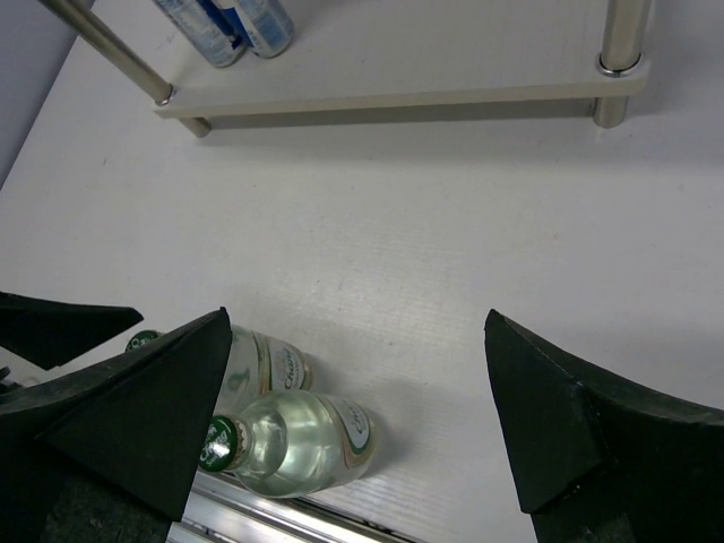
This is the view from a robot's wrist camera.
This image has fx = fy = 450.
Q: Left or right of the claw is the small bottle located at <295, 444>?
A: left
